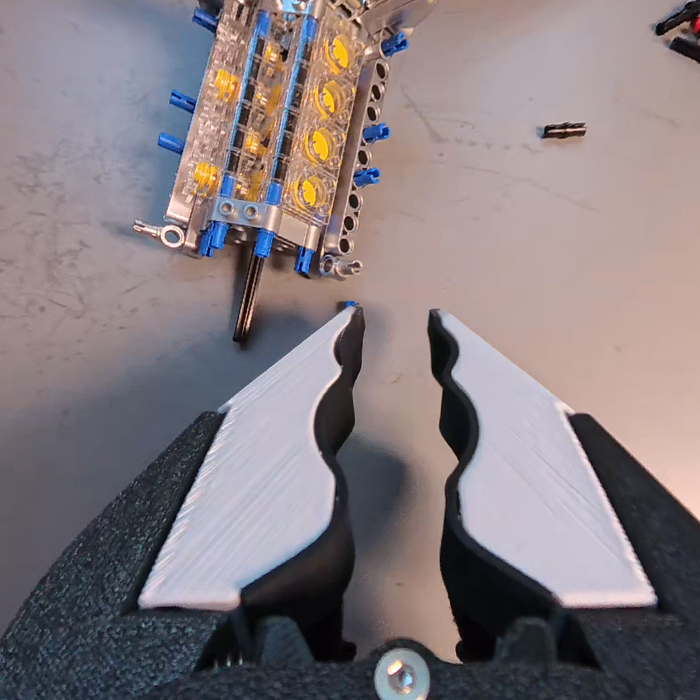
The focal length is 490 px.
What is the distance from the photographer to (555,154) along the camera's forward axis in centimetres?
19.1

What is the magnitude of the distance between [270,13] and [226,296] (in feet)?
0.312

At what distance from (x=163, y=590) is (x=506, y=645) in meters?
0.045

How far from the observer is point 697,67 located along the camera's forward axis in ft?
0.645

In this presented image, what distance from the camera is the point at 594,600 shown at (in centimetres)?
5.9

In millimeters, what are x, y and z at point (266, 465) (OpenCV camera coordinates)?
(-14, 20, 85)

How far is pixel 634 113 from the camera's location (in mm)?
193

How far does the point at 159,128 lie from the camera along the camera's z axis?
0.680ft

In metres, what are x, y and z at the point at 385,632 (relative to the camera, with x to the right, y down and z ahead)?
(0.012, 0.089, 0.149)

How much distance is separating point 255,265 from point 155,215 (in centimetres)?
4.9

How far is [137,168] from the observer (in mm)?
203

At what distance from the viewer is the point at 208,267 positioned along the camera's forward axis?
189 mm

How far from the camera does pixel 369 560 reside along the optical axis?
0.510ft

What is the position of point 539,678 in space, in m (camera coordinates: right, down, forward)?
(0.020, 0.035, 0.048)

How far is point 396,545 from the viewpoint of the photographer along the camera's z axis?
0.511 ft
